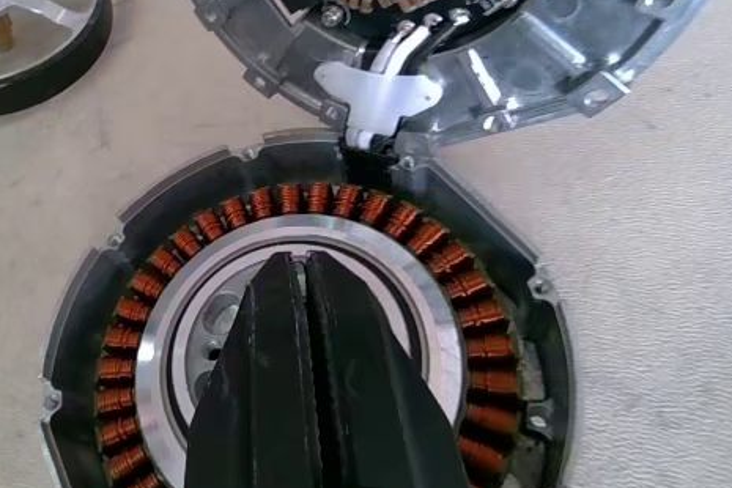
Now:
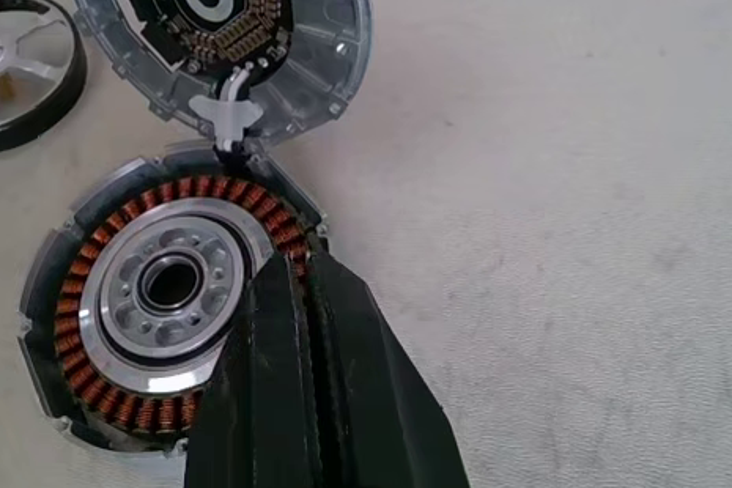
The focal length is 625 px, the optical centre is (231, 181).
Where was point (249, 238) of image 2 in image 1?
[407, 285]
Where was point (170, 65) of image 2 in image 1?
[291, 13]
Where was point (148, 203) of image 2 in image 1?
[234, 217]
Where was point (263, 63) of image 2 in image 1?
[459, 18]
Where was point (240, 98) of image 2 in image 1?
[407, 70]
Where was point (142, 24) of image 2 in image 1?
out of view
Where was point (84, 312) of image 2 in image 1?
[142, 379]
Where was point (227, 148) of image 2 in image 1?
[363, 145]
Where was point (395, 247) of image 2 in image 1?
[591, 300]
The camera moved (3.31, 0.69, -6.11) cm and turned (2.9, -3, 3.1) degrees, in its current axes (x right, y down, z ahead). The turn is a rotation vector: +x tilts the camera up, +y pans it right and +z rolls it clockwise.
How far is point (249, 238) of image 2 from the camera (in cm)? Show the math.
Same point in image 1: (407, 285)
Lens distortion: small
Corrected for the turn = (407, 285) rotated by (-2.9, 3, -3.1) degrees = (451, 309)
Parallax in x = 451 - 249 = 202 px
Pixels from centre = 451 - 231 = 220 px
Depth = (focal length * move right - pixels from centre * move ahead) / parallax = (625 * 3.31 - 220 * (-6.11)) / 202 = (2068.75 - (-1344.2)) / 202 = 3412.95 / 202 = 16.9 cm
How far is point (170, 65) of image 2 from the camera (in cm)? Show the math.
Same point in image 1: (291, 13)
Lens distortion: small
Corrected for the turn = (291, 13) rotated by (-2.9, 3, -3.1) degrees = (315, 42)
Parallax in x = 315 - 170 = 145 px
Pixels from centre = 315 - 231 = 84 px
Depth = (focal length * move right - pixels from centre * move ahead) / parallax = (625 * 3.31 - 84 * (-6.11)) / 145 = (2068.75 - (-513.24)) / 145 = 2581.99 / 145 = 17.8 cm
